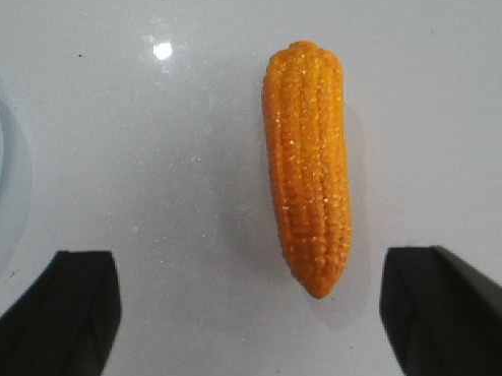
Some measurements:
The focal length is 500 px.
What's the grasp width for the corn at <308, 179>? I need it in m. Answer: 0.041 m
How far into the scene is the corn at <308, 179>, counting from the camera? I need it in m. Answer: 0.257 m
Measure the corn at <308, 179> for me, longest side. I need it in m. Answer: 0.140 m
